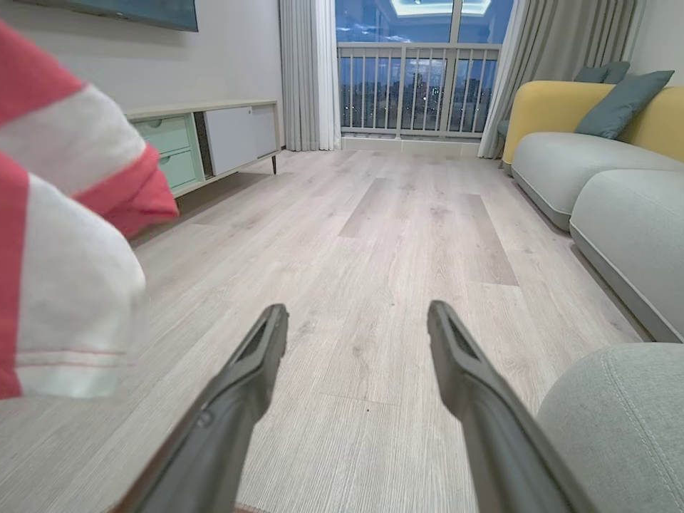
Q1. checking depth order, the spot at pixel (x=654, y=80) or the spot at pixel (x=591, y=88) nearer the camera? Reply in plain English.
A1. Going with the spot at pixel (x=654, y=80).

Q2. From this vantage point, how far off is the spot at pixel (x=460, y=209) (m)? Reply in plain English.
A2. I'd say 2.05 meters.

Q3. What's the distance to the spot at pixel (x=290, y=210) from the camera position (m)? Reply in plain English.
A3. The spot at pixel (x=290, y=210) sits about 2.02 meters away.

